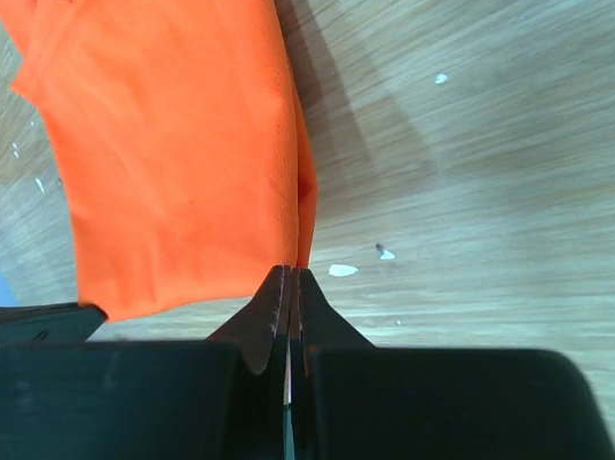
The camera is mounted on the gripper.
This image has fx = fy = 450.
[INFO] the shirt at pixel x=172, y=143 camera distance (cm): 23.3
[INFO] camera-to-spot at x=226, y=253 distance (cm): 23.6
[INFO] closest to lens, the spot at x=481, y=8 or the spot at x=375, y=144: spot at x=481, y=8
[INFO] farthest of the spot at x=47, y=168 and the spot at x=451, y=181: spot at x=47, y=168
